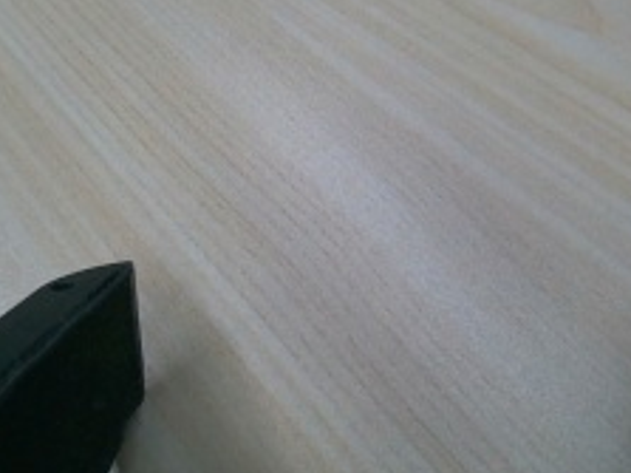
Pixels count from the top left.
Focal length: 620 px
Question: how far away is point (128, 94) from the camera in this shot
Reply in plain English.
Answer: Roughly 0.131 meters from the viewpoint.

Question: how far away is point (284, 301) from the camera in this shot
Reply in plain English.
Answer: Roughly 0.106 meters from the viewpoint.

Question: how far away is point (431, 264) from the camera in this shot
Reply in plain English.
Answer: Roughly 0.107 meters from the viewpoint.

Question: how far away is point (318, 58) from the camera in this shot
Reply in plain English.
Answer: Roughly 0.132 meters from the viewpoint.

